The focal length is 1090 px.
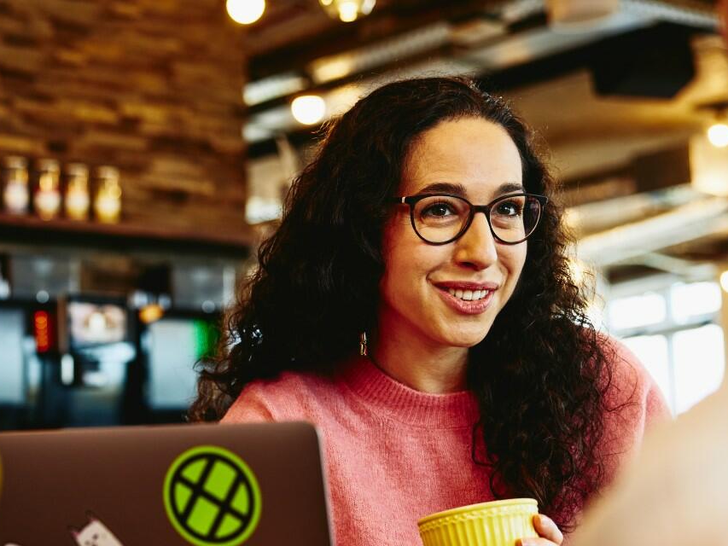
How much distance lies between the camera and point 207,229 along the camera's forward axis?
219 inches

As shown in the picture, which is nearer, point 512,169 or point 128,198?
point 512,169

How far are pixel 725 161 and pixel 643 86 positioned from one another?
1707mm

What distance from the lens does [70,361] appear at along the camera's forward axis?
4528 millimetres

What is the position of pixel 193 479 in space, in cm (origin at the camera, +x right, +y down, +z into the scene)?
(-13, 16, 83)

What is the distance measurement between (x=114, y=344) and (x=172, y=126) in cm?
135

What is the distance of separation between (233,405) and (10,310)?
2.99 metres

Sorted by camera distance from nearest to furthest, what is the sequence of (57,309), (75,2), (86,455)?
(86,455)
(57,309)
(75,2)

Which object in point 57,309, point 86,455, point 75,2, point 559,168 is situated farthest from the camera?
point 75,2

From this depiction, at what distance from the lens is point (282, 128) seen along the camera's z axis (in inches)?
335

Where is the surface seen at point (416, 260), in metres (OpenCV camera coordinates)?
(0.08, -0.02, 1.60)

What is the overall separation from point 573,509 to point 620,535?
3.81ft

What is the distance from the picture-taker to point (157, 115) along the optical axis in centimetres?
547

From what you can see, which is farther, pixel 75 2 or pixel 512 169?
pixel 75 2

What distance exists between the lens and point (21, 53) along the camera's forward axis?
16.7 feet

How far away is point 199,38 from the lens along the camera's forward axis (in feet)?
18.7

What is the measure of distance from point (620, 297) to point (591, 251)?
388cm

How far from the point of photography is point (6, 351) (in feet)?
14.4

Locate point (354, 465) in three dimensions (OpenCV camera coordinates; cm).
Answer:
(-1, 28, 158)

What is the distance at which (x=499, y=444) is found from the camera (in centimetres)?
159

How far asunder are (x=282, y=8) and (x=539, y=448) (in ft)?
19.2

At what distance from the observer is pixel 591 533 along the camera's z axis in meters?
0.45

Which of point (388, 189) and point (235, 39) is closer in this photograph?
point (388, 189)
